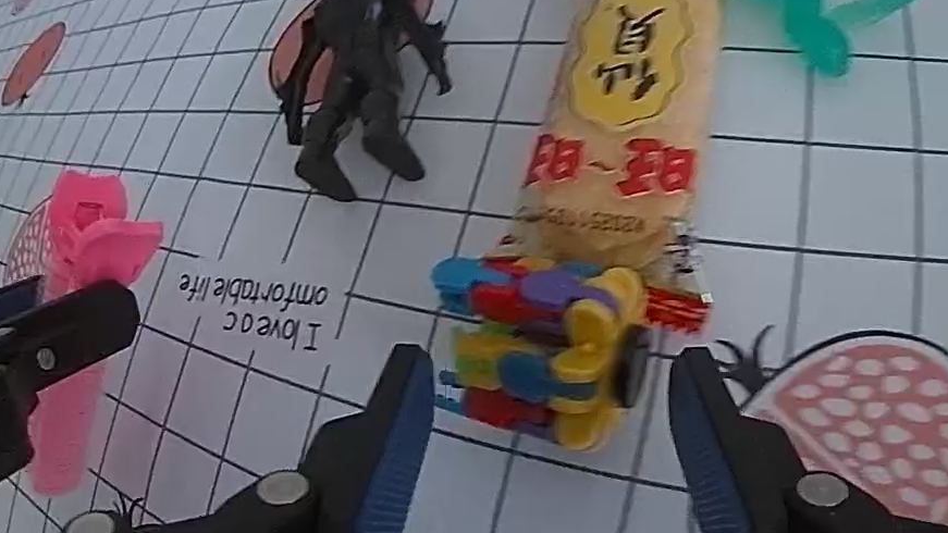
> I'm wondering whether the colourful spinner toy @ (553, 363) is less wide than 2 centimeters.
no
